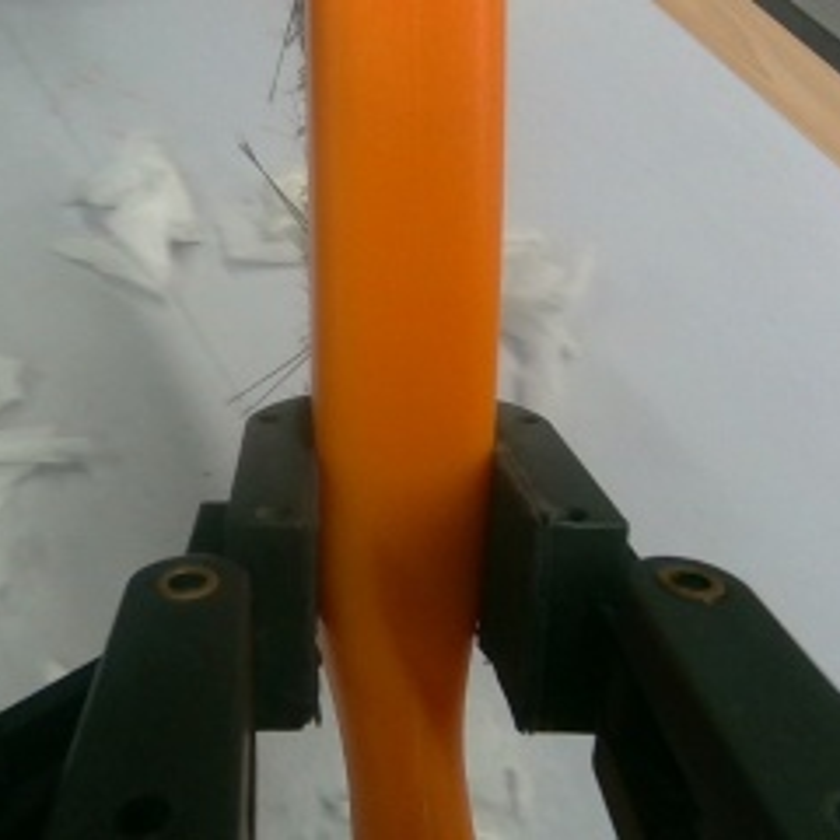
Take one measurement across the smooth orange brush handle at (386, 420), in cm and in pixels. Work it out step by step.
True size ≈ 2.1 cm
Endpoints: (316, 420), (491, 420)
Apparent size = 491 − 316 = 175 px
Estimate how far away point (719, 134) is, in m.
0.336
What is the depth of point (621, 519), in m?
0.076
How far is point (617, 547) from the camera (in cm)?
7.5
